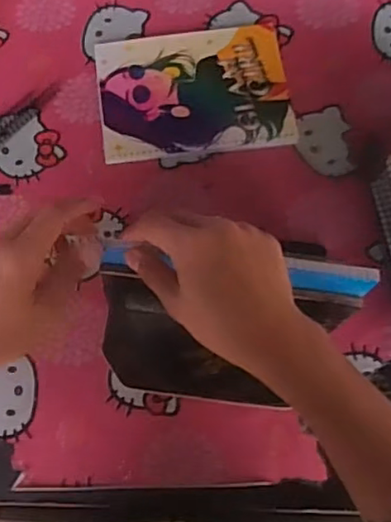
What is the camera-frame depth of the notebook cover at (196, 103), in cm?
64.7
